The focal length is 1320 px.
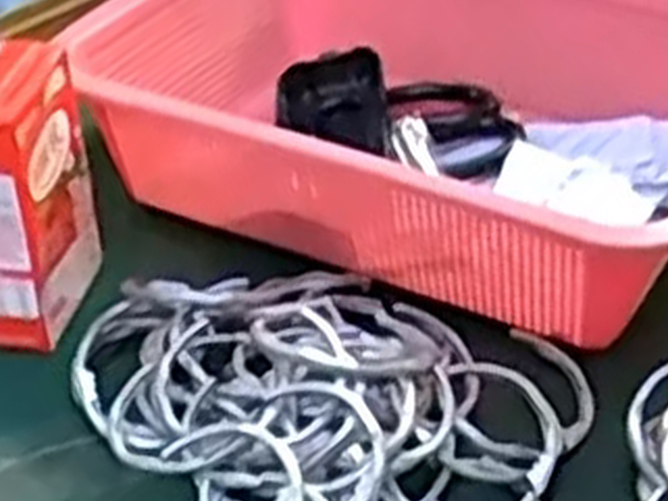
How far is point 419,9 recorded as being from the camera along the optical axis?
69.8cm

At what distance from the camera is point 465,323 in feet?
1.716

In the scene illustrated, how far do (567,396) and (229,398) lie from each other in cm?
12.9

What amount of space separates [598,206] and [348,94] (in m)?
0.135

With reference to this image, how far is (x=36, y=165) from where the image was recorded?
0.521m

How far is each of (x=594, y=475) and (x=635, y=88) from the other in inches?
9.81

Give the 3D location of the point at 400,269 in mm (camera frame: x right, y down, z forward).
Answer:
(28, 8, 550)

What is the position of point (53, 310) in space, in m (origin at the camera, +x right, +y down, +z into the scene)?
(-0.114, 0.025, 0.540)

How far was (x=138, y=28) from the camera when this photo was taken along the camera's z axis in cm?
64.2

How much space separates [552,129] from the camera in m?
0.645

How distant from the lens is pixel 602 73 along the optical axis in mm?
667

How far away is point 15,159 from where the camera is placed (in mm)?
487

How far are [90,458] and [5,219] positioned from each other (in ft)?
0.314

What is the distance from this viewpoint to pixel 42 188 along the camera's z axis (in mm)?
525

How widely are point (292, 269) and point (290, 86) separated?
10.7 centimetres

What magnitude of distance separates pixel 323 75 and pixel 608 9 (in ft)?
0.474

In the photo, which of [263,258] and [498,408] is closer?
[498,408]

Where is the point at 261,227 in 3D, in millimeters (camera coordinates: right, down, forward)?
(-32, -10, 575)

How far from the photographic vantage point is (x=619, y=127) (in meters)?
0.623
